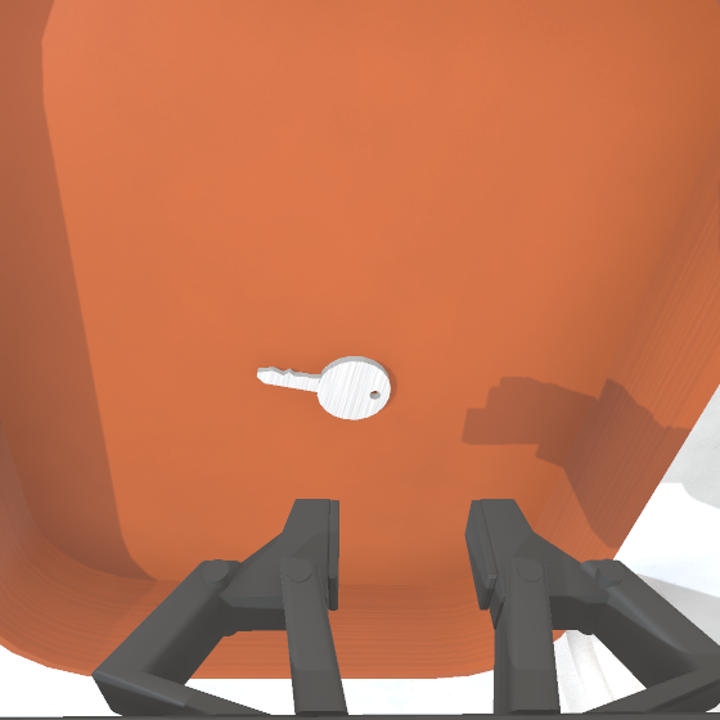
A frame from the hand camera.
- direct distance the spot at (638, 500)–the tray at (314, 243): 137 mm
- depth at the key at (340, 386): 199 mm
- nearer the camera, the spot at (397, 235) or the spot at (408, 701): The spot at (397, 235)
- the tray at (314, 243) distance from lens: 172 mm
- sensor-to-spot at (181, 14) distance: 136 mm
